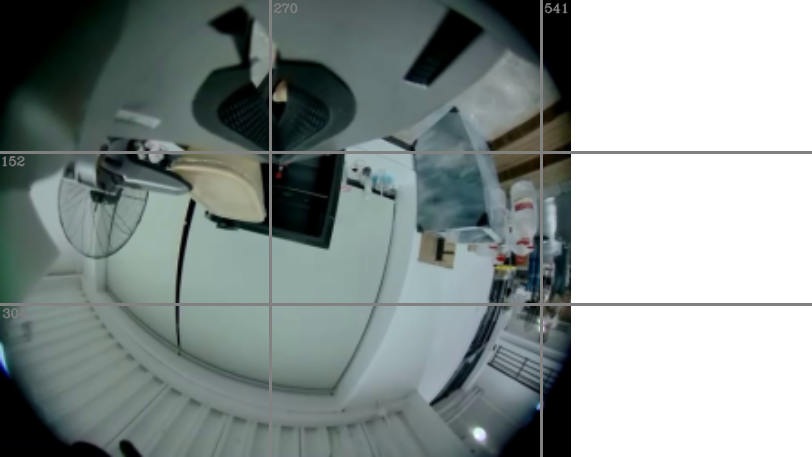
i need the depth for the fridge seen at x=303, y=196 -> 52 cm
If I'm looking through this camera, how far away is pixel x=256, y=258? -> 101 cm
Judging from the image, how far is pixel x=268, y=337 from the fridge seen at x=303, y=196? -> 117 cm
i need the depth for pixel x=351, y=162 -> 90 cm
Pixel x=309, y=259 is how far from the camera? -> 99 cm
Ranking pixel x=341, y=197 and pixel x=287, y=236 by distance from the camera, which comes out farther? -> pixel x=341, y=197
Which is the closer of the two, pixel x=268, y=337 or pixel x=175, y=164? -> pixel x=175, y=164
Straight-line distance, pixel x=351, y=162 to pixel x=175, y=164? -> 110 cm
